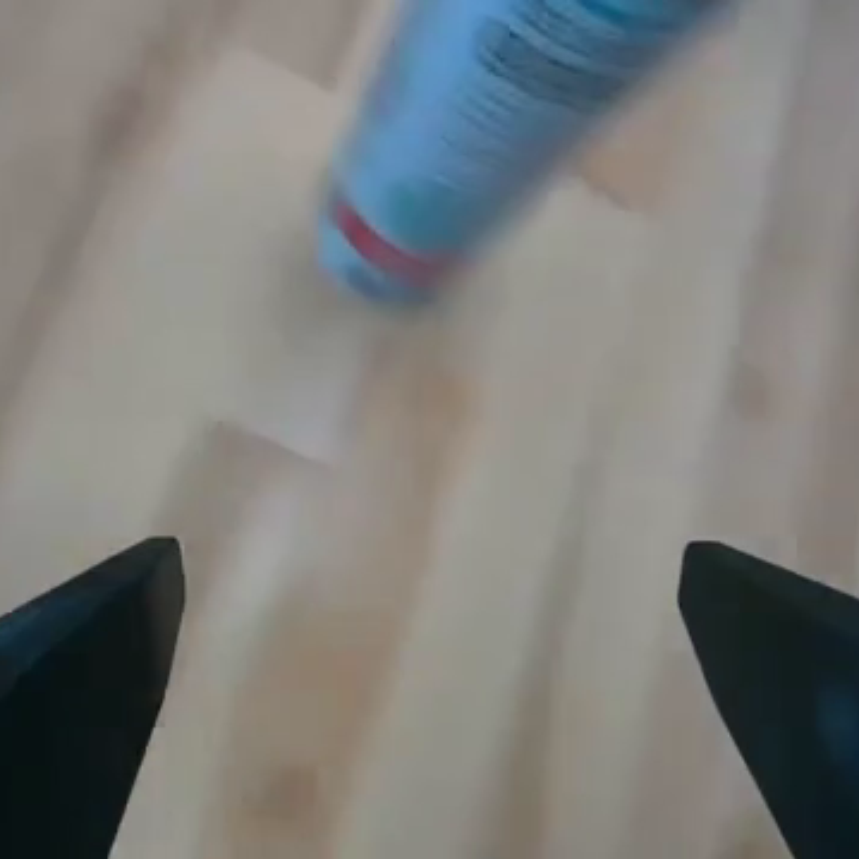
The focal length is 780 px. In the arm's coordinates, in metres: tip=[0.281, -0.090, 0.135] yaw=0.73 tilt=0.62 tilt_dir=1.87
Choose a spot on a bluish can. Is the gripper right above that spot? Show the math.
Bluish can: at (501, 108)
Going straight down, the gripper lands at: (269, 587)
Offset right in the picture ≈ 0.028 m
Offset up in the picture ≈ 0.097 m
Picture right, in the arm's axes = (cos(yaw), sin(yaw)) = (cos(0.73), sin(0.73)) = (0.745, 0.667)
Picture up, in the arm's axes = (-sin(yaw), cos(yaw)) = (-0.667, 0.745)
Move = offset right · picture right + offset up · picture up = 0.028 · (0.745, 0.667) + 0.097 · (-0.667, 0.745) = (-0.044, 0.091) m
Target = tip + move = (0.281, -0.090) + (-0.044, 0.091) = (0.237, 0.001) m
Distance to move = √((-0.044)² + 0.091²) = 0.101 m
Lined up (within 0.02 m)? 0.101 ≥ 0.02, so no
